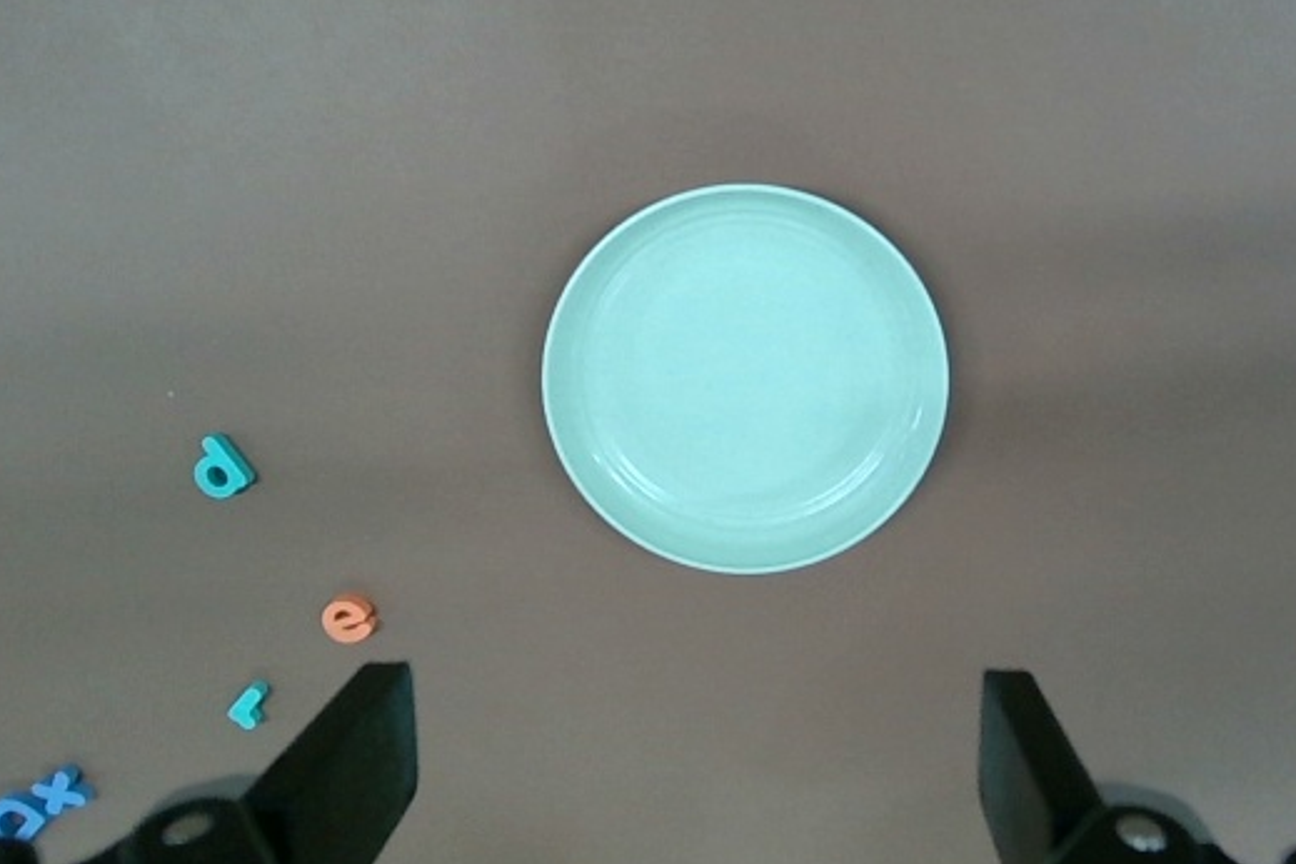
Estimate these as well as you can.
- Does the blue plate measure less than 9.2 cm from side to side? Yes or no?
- no
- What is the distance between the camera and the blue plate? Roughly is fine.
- 49 cm
